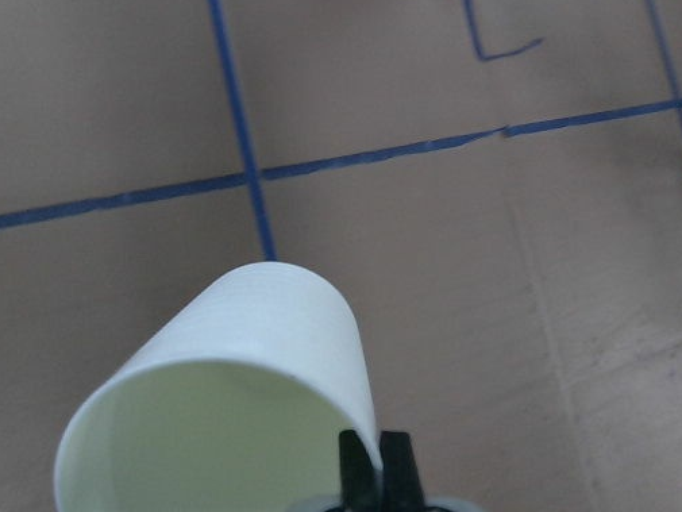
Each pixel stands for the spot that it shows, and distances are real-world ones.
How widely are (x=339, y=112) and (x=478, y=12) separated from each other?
7.25 inches

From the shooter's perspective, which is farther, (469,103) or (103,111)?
(469,103)

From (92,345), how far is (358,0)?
0.357 m

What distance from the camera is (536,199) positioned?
0.577 meters

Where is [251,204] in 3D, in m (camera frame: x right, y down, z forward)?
(-0.069, -0.040, 0.480)

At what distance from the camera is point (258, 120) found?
0.491 meters

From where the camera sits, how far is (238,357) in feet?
0.471

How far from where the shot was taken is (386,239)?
1.694ft

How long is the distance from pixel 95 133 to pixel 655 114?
1.802 feet

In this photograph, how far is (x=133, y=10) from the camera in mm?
470

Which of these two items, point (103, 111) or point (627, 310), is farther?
point (627, 310)

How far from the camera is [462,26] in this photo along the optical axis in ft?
1.892

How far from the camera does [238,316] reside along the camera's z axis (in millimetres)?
165

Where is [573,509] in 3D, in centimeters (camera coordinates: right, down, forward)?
(19.9, 21.7, 54.0)

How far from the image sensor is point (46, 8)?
1.472 ft

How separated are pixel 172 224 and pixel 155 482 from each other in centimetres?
29.2

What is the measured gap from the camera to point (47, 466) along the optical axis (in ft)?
1.309

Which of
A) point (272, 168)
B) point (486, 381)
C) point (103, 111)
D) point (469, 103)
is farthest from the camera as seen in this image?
point (469, 103)

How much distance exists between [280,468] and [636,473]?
0.485 metres

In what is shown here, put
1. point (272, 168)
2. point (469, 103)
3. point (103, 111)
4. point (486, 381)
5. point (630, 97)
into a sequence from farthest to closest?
point (630, 97), point (469, 103), point (486, 381), point (272, 168), point (103, 111)

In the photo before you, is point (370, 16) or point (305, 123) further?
point (370, 16)

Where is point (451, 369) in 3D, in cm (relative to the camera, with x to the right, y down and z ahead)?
(9.1, 9.4, 51.9)

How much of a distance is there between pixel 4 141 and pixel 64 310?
0.124 m
